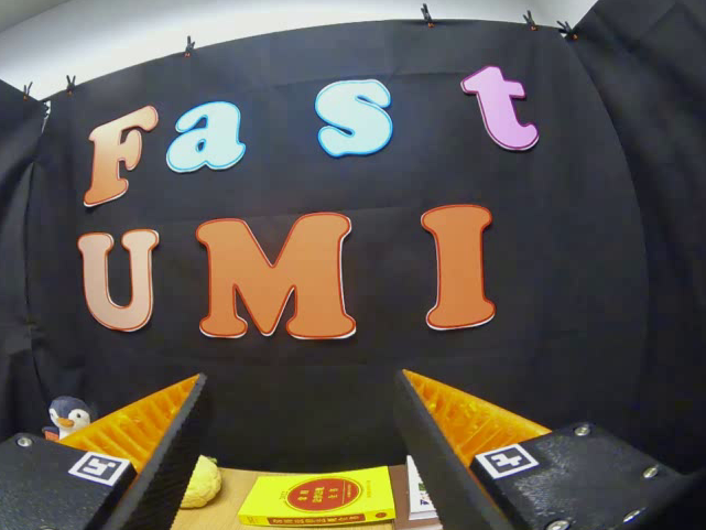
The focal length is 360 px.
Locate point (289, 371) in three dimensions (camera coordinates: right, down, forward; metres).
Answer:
(-0.129, 0.265, 0.737)

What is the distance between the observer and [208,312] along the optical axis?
0.765 metres

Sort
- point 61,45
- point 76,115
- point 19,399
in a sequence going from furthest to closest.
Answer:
1. point 61,45
2. point 76,115
3. point 19,399

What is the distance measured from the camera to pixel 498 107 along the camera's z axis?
0.781 meters

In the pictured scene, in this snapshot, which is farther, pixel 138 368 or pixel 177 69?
pixel 177 69

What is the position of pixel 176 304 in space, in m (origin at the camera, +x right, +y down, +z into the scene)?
(-0.408, 0.115, 0.774)

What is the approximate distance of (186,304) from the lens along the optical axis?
0.771m

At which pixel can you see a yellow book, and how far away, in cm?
[318, 496], 50.0 cm

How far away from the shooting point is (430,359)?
2.381 ft

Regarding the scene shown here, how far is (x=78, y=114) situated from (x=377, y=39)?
3.441 ft

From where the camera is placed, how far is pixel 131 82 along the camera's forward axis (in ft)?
2.890

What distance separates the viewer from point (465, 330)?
0.729m

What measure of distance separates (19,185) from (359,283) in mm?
1193

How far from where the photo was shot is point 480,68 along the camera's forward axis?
2.609 feet

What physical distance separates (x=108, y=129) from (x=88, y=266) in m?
0.499

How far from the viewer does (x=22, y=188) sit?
2.707 feet

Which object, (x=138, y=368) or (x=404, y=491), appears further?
(x=138, y=368)

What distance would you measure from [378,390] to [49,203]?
1.154 meters

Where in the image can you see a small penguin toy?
(66, 417)
